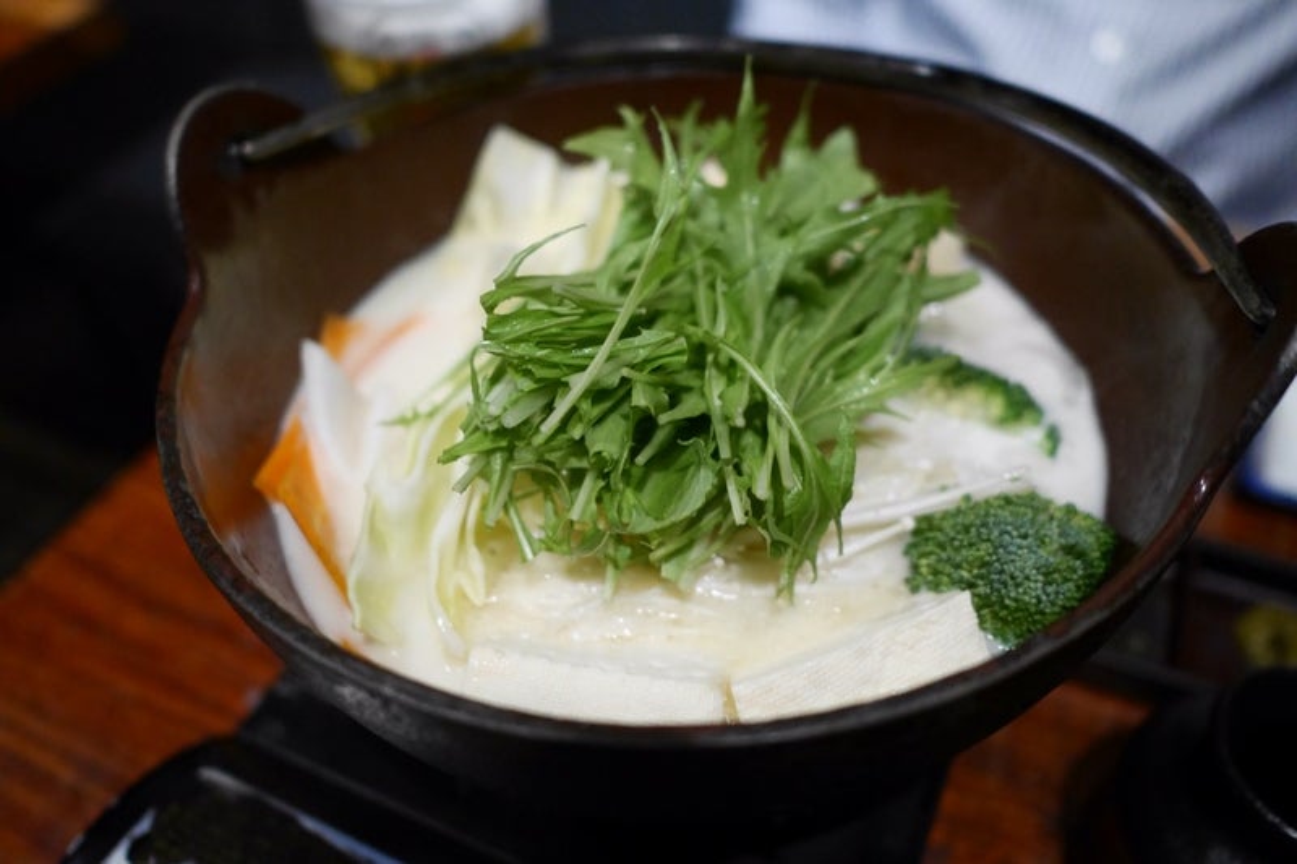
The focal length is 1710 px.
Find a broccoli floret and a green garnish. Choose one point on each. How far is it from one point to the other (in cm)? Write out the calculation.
Broccoli floret: pixel (1012, 558), depth ~ 40.6 cm
Green garnish: pixel (704, 347), depth ~ 40.8 cm
Offset across the image ~ 8.9 cm
Depth offset = 40.8 - 40.6 = 0.2 cm
Total distance = sqrt(offset across the image**2 + depth offset**2) = sqrt(8.9**2 + 0.2**2) = 8.9 cm
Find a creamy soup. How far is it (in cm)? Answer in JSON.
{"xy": [647, 616], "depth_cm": 41.4}
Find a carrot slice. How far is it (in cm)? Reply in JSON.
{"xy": [302, 496], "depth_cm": 42.9}
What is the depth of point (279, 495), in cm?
42.8
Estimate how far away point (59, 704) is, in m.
0.494
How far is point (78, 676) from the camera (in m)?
0.502
